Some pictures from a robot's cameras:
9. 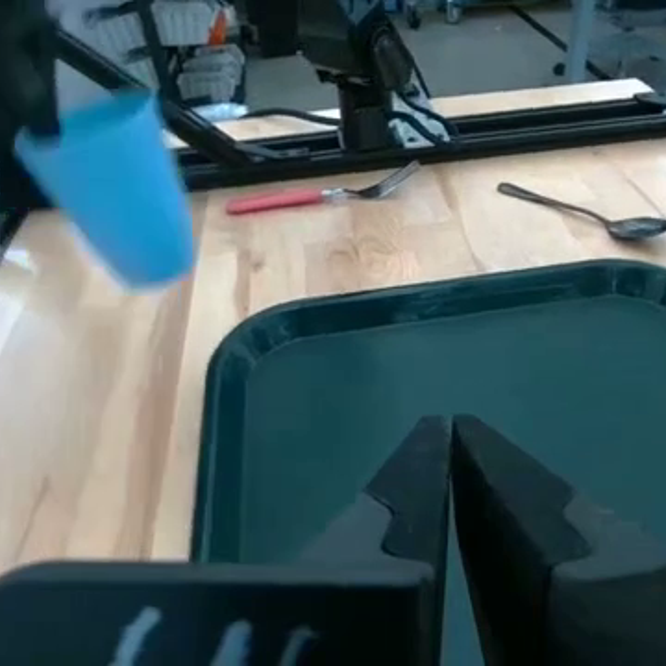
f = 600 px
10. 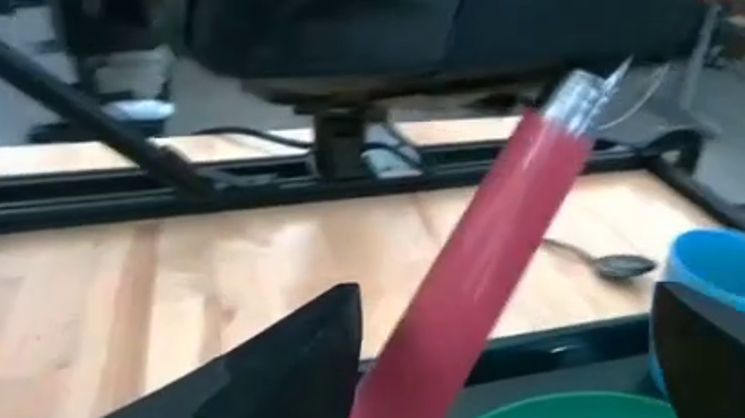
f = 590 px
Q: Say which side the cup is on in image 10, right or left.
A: right
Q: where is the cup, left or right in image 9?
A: left
